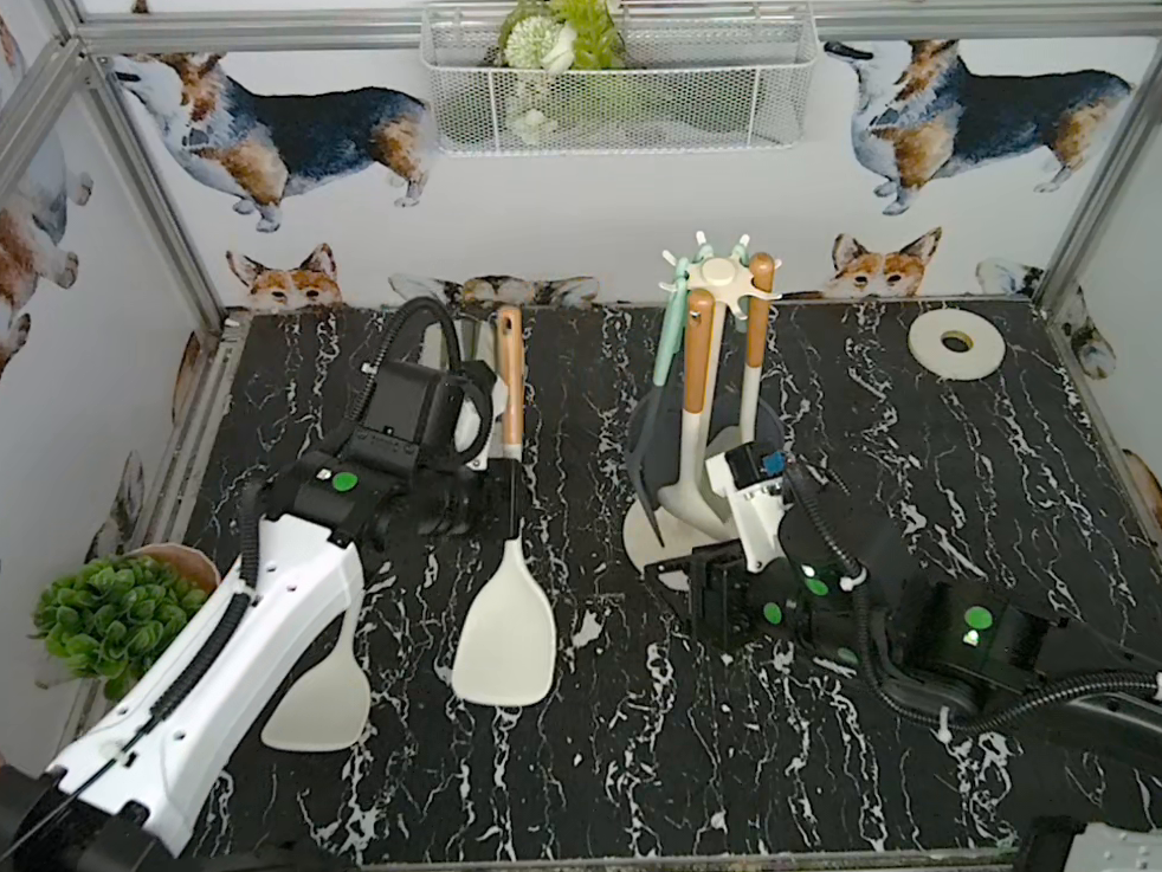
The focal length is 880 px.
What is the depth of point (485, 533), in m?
0.706
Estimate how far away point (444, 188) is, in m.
1.134
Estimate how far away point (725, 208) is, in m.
1.161
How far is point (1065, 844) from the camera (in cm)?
66.4
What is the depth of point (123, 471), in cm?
104.9
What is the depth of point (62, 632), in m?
0.752
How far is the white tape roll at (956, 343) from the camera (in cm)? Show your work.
Endpoints: (908, 343), (1004, 343)
Real size ≈ 12.7 cm
Size in pixels = 1004 − 908 = 96 px
Distance from the camera = focal length × real size ÷ size in pixels = 880 × 12.7 ÷ 96 = 116.4 cm
